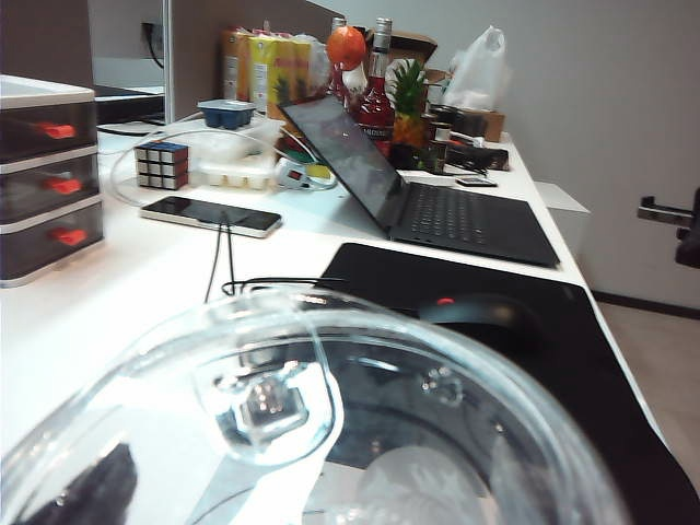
The distance from the camera to the mouse at x=481, y=319 is 42.2 centimeters.
The distance from the camera to the point at x=634, y=314 is 223.7 centimeters.
The distance from the camera to the point at x=662, y=88 is 191.5 centimeters.
The distance from the camera to the point at x=225, y=25 is 100.0 centimeters.
